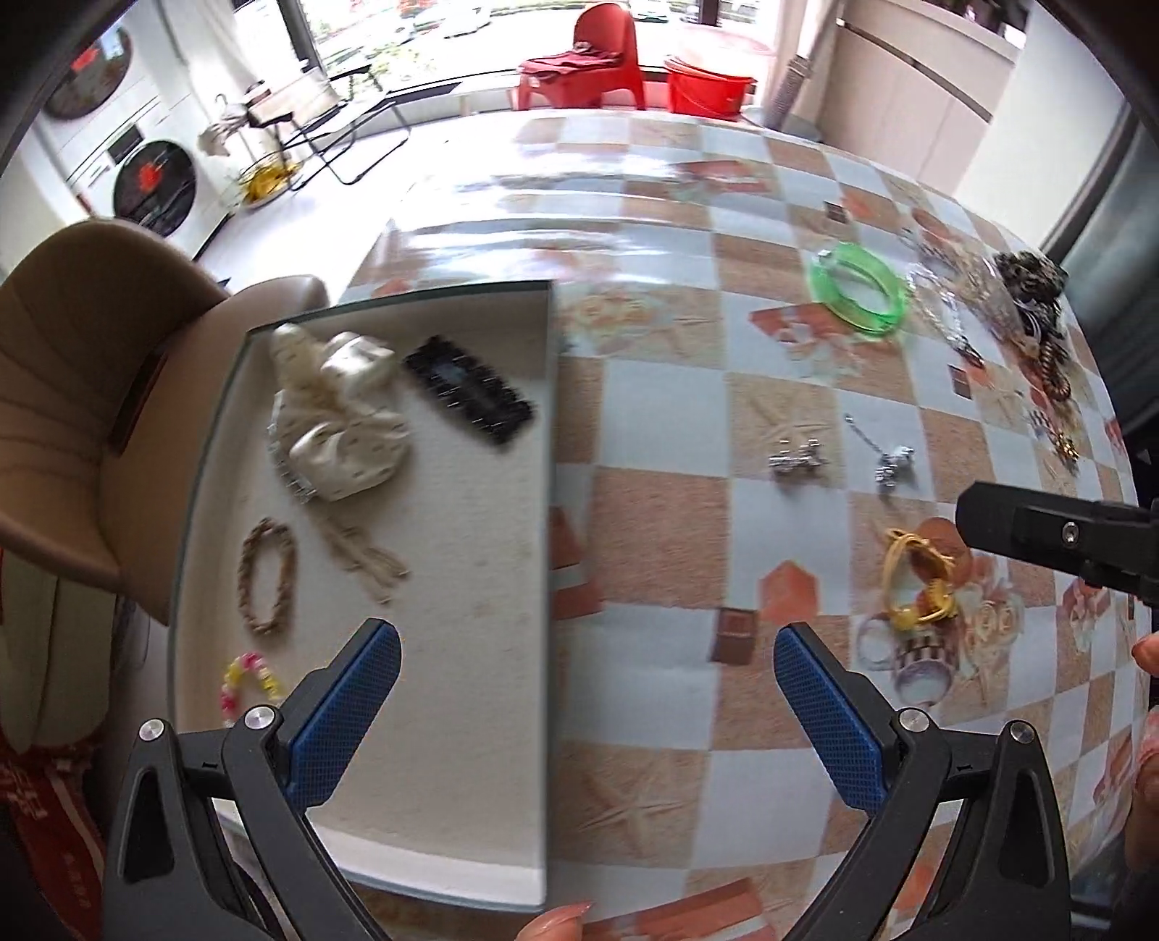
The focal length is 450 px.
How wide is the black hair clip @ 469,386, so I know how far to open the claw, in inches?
1.1 in
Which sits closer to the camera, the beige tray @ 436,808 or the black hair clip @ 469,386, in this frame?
the beige tray
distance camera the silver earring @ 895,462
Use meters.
0.207 m
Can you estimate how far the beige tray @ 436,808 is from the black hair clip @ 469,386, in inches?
8.2 in
